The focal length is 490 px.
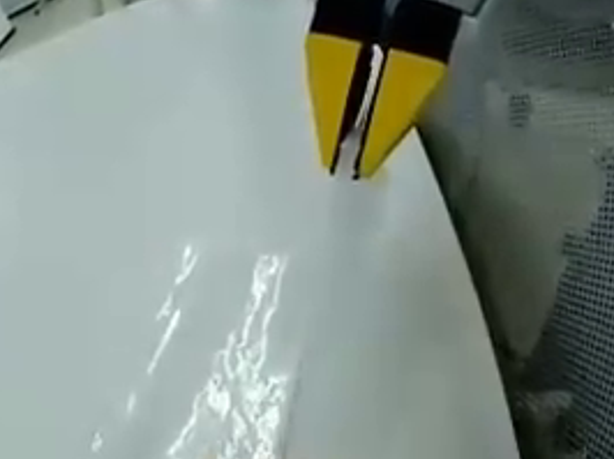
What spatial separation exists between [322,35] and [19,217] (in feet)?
1.225

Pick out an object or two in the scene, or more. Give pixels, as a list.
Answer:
- clear plastic zip bag [245,358]

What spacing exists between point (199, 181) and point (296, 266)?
12.5 centimetres

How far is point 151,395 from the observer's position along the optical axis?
0.864ft

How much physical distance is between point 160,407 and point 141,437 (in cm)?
2.1

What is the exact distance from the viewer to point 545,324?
0.249 m

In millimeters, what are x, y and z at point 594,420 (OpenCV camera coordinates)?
(146, 93, 201)

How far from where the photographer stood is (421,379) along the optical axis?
0.239 m

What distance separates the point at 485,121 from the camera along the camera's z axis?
0.307 meters

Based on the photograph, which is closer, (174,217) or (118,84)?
(174,217)

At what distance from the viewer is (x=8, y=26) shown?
144.40 inches

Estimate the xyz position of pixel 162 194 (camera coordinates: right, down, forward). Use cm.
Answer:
(-11.5, -2.8, 38.0)

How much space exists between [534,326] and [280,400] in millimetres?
149

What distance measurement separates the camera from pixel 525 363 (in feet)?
0.825

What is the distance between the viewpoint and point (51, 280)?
0.345m

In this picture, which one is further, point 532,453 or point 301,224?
point 301,224

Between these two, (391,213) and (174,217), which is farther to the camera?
(174,217)

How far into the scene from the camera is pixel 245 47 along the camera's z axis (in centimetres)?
52.1
